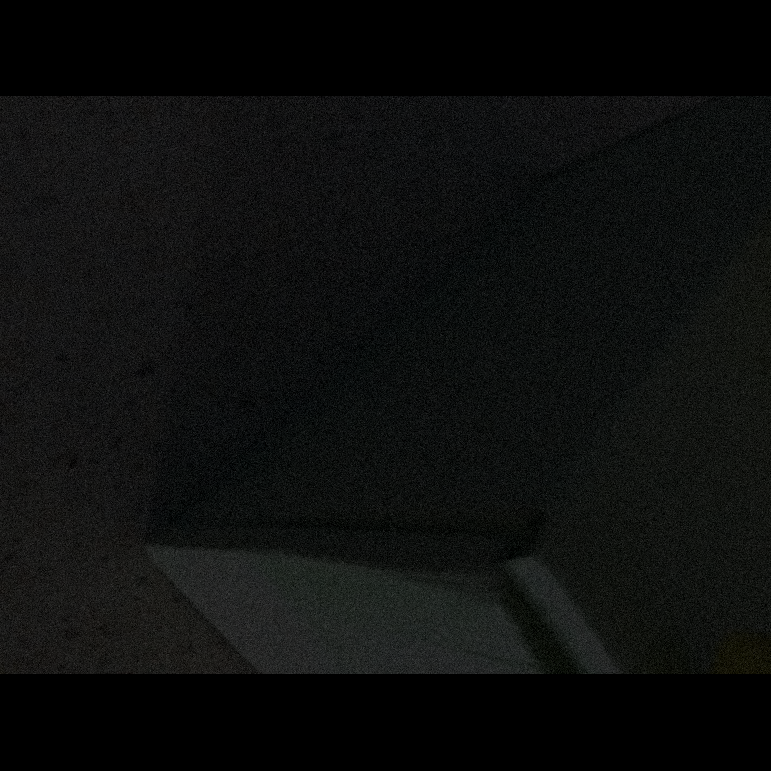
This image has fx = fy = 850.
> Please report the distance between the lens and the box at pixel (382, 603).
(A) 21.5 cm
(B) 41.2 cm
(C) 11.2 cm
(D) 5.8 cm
C
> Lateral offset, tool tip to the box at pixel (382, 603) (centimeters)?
0.4 cm right
